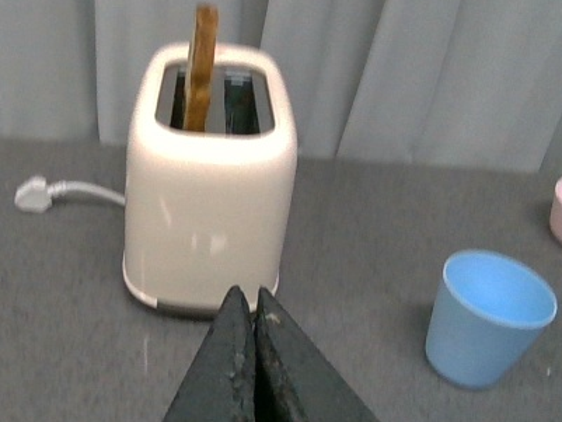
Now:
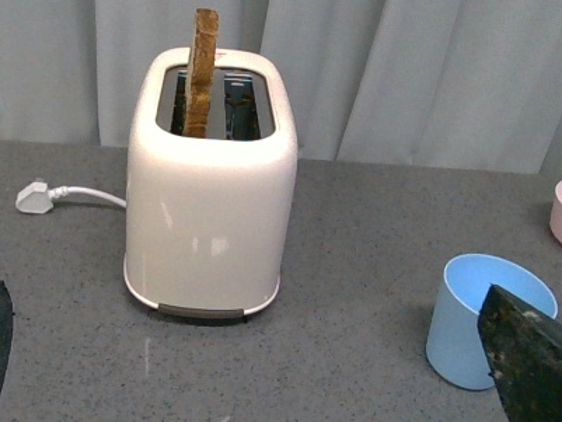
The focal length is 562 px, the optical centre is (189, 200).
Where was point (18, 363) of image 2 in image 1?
[17, 360]
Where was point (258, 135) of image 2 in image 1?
[258, 131]
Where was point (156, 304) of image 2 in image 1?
[155, 302]
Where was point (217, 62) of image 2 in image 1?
[217, 58]
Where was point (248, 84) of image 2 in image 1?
[248, 80]
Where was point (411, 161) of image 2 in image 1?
[411, 159]
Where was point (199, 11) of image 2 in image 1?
[199, 8]
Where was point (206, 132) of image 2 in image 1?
[206, 128]
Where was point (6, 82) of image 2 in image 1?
[5, 78]
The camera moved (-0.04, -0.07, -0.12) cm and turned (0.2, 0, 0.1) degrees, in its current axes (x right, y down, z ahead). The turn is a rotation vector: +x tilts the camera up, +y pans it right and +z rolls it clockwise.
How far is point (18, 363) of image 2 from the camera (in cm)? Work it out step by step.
Match in image 1: (17, 360)
Lens distortion: small
Corrected for the turn = (17, 360) rotated by (-0.2, 0, -0.1) degrees = (17, 362)
Shift in x = 17 - 18 = -1 px, too small to triangulate
Estimated depth ≈ 42.8 cm
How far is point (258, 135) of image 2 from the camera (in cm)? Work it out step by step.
Match in image 1: (258, 131)
Lens distortion: small
Corrected for the turn = (258, 131) rotated by (-0.2, 0, -0.1) degrees = (258, 133)
Shift in y = 133 - 135 = -2 px, too small to triangulate
Estimated depth ≈ 42.7 cm
